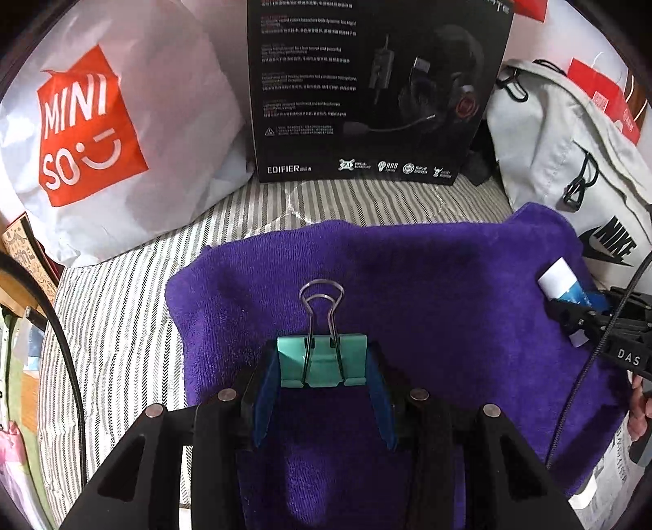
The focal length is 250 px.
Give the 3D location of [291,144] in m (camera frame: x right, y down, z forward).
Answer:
(-0.026, -0.116, 0.185)

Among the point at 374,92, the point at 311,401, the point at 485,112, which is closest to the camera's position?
the point at 311,401

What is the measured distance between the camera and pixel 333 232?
136mm

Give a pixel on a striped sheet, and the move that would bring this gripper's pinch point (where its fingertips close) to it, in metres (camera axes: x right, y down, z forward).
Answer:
(122,310), offset (-0.148, -0.015, 0.012)

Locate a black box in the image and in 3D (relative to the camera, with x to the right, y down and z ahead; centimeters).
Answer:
[367, 82], at (3.4, -15.1, 14.1)

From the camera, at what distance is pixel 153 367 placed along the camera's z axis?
0.409ft

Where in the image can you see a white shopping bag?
[102,135]

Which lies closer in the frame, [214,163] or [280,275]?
[280,275]

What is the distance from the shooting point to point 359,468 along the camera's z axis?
0.327ft

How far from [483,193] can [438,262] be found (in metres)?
0.177

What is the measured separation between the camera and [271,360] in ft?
0.323

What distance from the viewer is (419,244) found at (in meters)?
0.145

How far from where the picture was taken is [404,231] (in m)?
0.142

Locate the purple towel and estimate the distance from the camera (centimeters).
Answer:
(408, 265), 15.1 centimeters

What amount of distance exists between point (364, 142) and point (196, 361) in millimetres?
203

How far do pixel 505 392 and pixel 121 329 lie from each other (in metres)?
0.267

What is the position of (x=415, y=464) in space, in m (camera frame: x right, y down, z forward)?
(0.023, 0.045, 0.047)

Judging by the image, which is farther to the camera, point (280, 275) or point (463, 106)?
point (463, 106)

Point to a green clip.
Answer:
(322, 361)

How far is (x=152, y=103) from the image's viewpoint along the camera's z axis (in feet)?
0.255

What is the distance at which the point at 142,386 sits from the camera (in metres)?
0.117

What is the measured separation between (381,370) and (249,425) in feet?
0.167
